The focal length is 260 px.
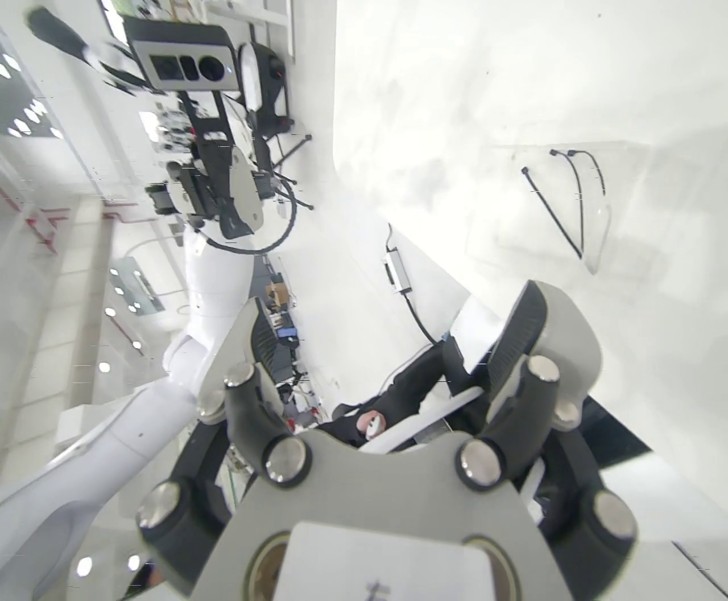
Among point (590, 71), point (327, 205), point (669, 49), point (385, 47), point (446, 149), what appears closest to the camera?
point (669, 49)

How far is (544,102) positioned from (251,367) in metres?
0.26

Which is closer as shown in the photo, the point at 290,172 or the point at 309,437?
the point at 309,437

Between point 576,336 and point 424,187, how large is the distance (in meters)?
0.27

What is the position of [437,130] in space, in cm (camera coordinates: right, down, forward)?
(5.7, -16.5, 27.7)

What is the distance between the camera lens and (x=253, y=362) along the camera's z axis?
0.09 m

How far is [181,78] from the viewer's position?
196 mm

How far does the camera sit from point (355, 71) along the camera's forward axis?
37.4 centimetres

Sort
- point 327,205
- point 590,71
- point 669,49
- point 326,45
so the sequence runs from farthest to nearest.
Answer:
point 327,205 → point 326,45 → point 590,71 → point 669,49

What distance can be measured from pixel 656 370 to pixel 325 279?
2.79m

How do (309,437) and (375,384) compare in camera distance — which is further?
(375,384)

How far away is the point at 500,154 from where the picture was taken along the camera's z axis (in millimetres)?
227

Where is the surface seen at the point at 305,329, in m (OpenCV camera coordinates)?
(-1.370, 0.822, 4.293)

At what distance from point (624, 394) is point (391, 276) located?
53.75 inches

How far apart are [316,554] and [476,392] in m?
0.75

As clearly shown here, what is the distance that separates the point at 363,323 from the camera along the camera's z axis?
2244mm

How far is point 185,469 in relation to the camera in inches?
2.52

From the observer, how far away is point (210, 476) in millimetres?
67

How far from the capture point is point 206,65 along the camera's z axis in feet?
0.65

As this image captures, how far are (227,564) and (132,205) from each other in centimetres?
705.7

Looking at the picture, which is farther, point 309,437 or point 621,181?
point 621,181

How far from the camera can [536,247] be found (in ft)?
0.73

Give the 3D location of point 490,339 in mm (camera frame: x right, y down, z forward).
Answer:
(279, 155, 674)
